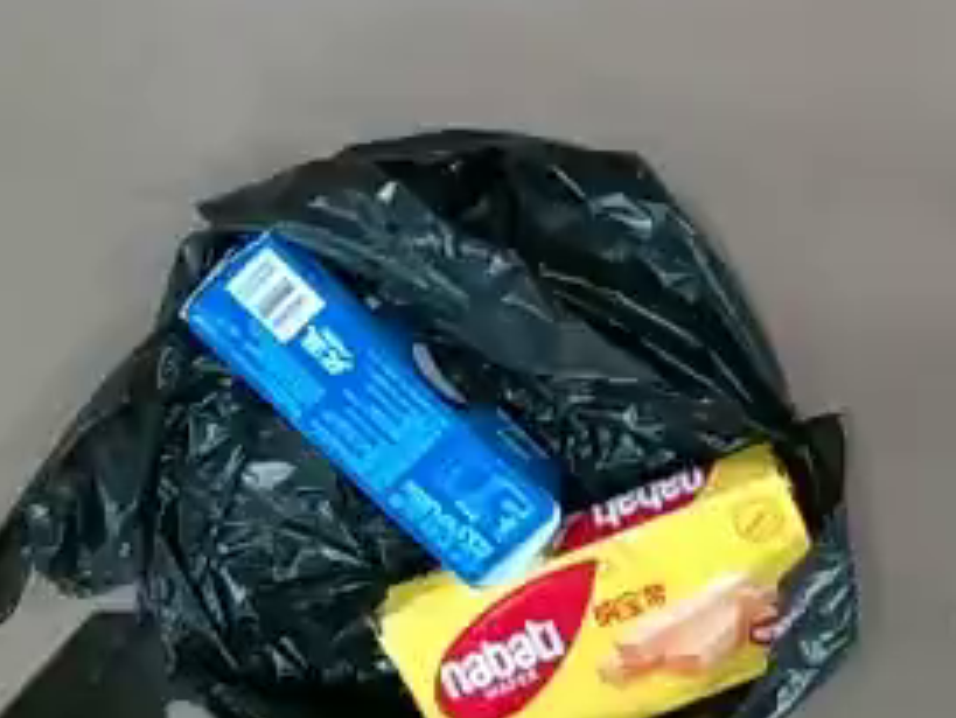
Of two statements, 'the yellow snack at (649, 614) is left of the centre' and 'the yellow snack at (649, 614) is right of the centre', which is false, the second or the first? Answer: the first
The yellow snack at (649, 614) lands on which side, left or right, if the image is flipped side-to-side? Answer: left
